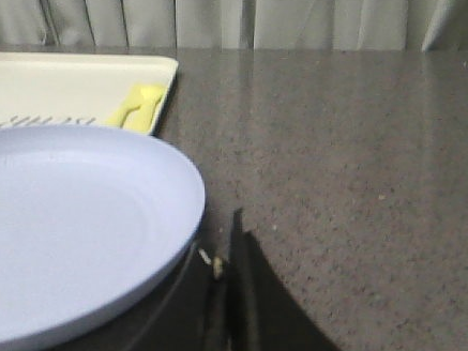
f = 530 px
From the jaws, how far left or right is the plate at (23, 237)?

12.3 centimetres left

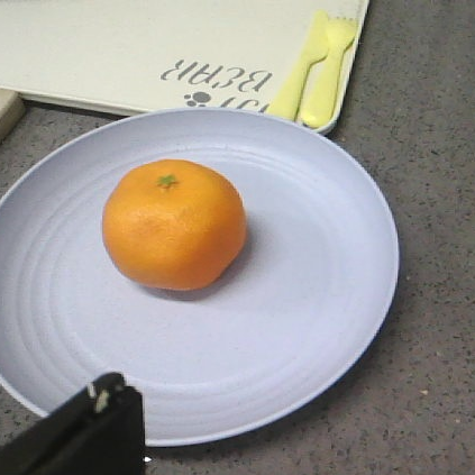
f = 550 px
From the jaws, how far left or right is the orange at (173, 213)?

6.9 centimetres left

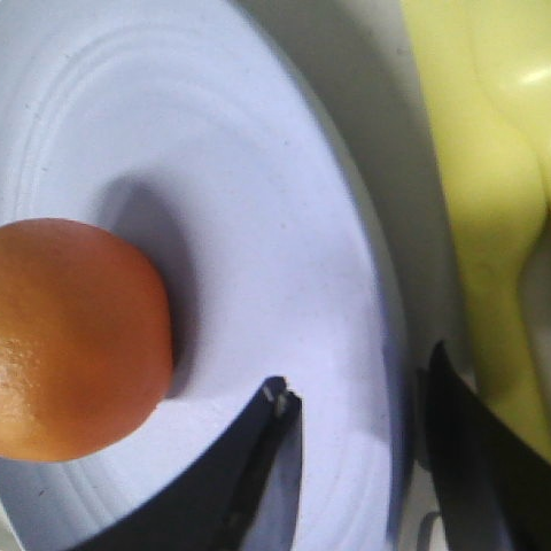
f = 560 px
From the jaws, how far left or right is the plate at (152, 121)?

6.5 centimetres left

